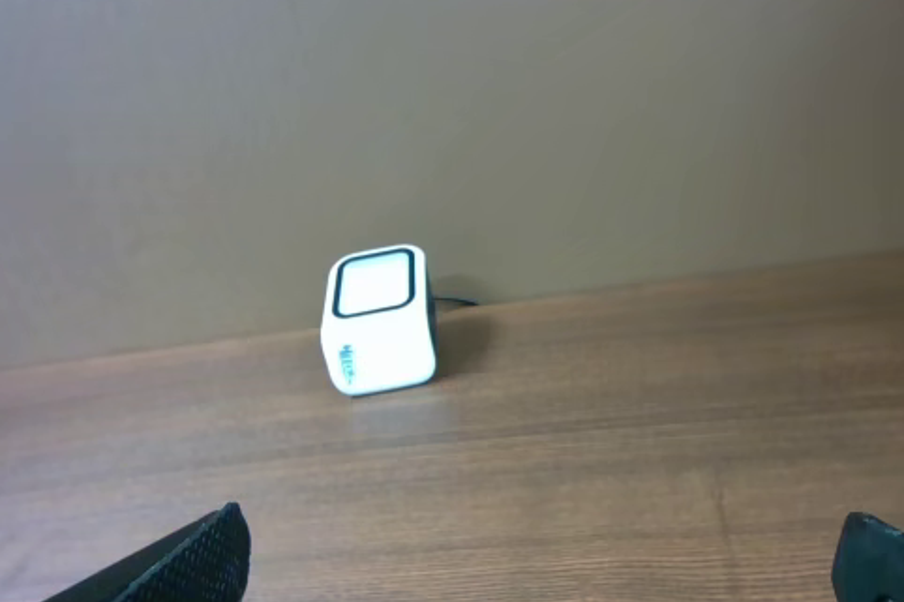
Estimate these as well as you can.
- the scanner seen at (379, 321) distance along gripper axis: 38.0 centimeters
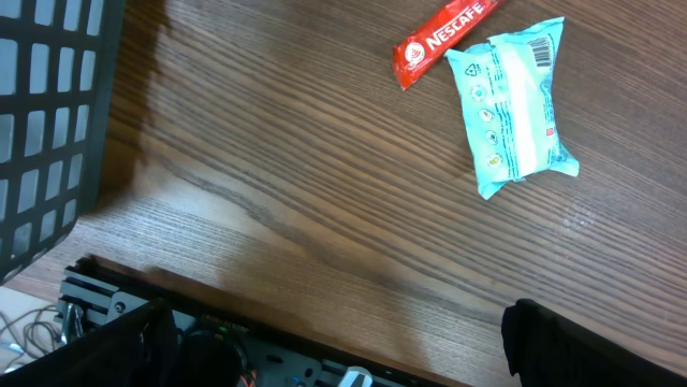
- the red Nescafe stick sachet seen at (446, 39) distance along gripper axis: 22.0 centimeters
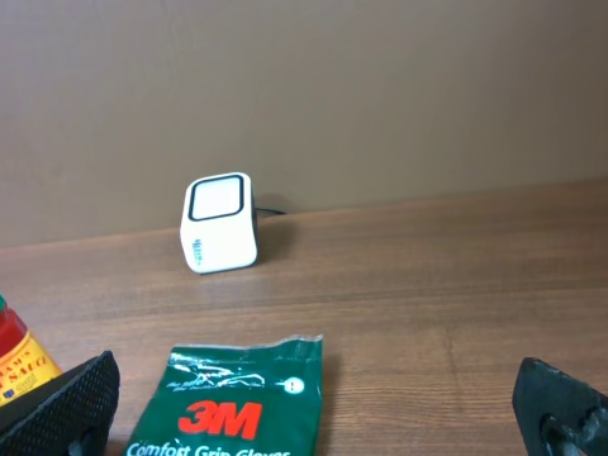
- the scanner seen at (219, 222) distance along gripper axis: 38.6 centimeters
